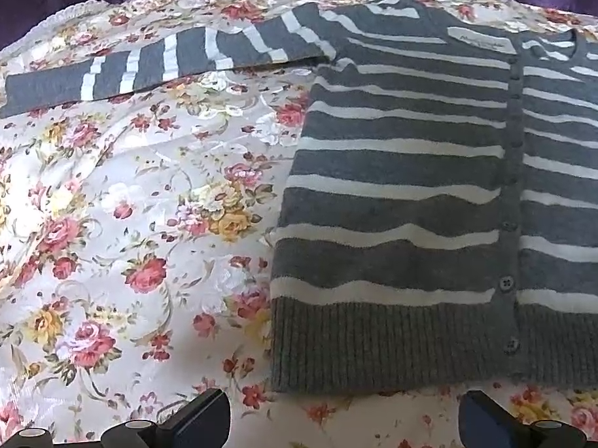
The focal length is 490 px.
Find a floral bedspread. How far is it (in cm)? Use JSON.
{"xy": [87, 254], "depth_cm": 24.8}
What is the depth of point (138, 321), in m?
0.227
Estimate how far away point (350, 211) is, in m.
0.266
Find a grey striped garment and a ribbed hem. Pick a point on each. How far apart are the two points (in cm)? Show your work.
Grey striped garment: pixel (494, 204), depth ≈ 26.8 cm
Ribbed hem: pixel (341, 348), depth ≈ 21.6 cm
Gap in the image plane ≈ 11.5 cm
Depth gap = 26.8 − 21.6 = 5.2 cm
Total distance = √(gap in the image plane² + depth gap²) = √(11.5² + 5.2²) = 12.6 cm
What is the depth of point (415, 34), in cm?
40.9
